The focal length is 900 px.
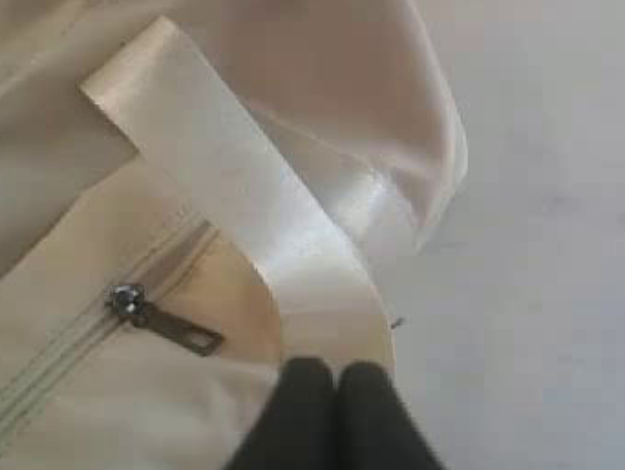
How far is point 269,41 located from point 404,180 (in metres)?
0.075

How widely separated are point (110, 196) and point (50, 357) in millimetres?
65

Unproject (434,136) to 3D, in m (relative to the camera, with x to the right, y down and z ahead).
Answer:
(0.047, -0.038, 0.345)

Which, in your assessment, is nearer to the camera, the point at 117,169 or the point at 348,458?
the point at 348,458

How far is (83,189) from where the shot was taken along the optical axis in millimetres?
348

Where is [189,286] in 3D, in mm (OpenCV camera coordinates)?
(-47, 19, 345)

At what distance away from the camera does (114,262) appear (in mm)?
339

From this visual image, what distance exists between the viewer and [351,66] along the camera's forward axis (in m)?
0.342

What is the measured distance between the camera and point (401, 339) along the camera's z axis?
354 millimetres

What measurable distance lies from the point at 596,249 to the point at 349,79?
138 mm

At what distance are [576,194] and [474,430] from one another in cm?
15.4

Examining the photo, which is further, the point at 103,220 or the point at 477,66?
the point at 477,66

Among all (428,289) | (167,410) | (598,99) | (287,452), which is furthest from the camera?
(598,99)

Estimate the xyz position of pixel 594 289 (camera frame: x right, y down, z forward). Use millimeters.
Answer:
(117, 23, 373)

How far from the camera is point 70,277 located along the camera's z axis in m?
0.336

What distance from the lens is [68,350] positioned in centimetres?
32.5

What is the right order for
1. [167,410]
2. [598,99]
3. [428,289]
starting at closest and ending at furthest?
[167,410], [428,289], [598,99]

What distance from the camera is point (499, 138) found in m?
0.465

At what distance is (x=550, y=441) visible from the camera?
0.315 m

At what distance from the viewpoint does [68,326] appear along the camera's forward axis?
32.8 cm

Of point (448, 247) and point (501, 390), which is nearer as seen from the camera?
point (501, 390)

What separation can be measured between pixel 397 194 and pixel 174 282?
9.1cm

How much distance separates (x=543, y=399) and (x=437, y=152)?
10.0 centimetres
